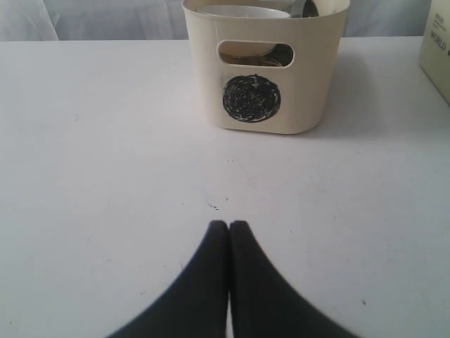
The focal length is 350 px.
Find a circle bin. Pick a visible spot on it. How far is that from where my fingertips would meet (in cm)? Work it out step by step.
Where the fingertips would meet: at (228, 245), depth ~ 12.0 cm
Circle bin: at (278, 100), depth ~ 38.5 cm
Ahead = object depth - fingertip depth = 38.5 - 12.0 = 26.5 cm
Right of the fingertips ~ 5.9 cm
Down from the fingertips ~ -9.1 cm
Total distance = sqrt(ahead**2 + right**2 + down**2) = sqrt(26.5**2 + 5.9**2 + (-9.1)**2) = 28.6 cm
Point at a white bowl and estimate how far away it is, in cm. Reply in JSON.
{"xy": [241, 49], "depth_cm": 37.7}
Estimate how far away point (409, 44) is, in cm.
62.5
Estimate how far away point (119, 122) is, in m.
0.46
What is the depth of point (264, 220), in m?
0.32
